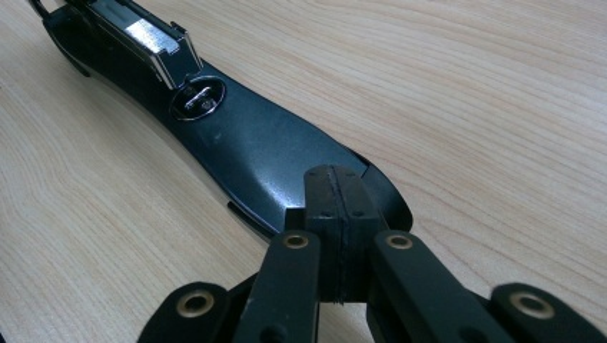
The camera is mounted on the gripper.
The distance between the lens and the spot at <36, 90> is eighteen centimetres.
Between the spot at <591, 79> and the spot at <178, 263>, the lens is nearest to the spot at <178, 263>.
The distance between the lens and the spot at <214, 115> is fourteen centimetres.
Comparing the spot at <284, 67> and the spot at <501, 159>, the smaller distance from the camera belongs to the spot at <501, 159>.
